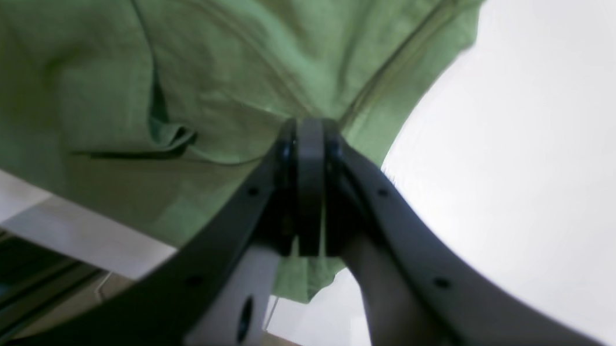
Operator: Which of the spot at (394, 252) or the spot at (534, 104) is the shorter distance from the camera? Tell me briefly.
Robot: the spot at (394, 252)
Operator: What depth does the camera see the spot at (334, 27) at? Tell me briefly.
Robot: The camera is 163 mm from the spot at (334, 27).
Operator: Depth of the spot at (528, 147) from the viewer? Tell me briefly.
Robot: Close to 179 mm.
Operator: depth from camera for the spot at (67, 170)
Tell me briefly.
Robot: Depth: 199 mm.
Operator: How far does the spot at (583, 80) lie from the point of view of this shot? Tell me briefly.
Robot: It's roughly 170 mm from the lens.
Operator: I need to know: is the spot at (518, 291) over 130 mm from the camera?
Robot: yes
